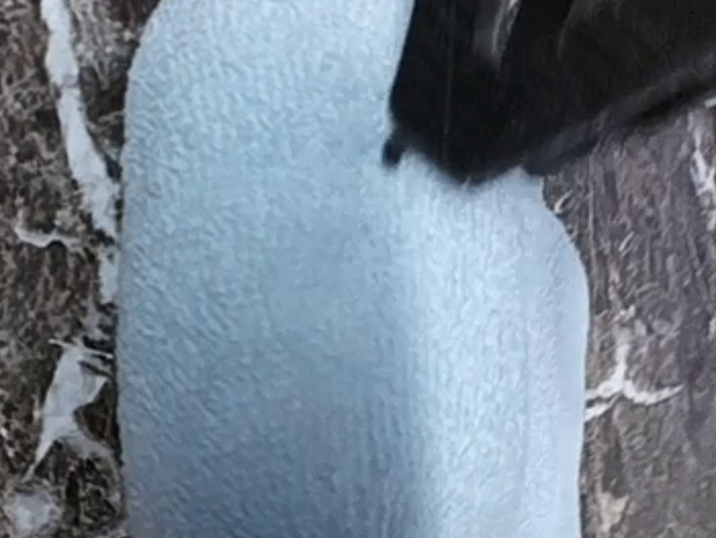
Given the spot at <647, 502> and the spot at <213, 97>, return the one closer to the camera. The nearer one is the spot at <213, 97>.
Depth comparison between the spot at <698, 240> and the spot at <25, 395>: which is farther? The spot at <698, 240> is more distant.
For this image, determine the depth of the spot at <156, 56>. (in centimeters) 11 cm, roughly.
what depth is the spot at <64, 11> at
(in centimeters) Approximately 11 cm.
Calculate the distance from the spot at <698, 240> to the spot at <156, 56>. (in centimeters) Looks like 23 cm.
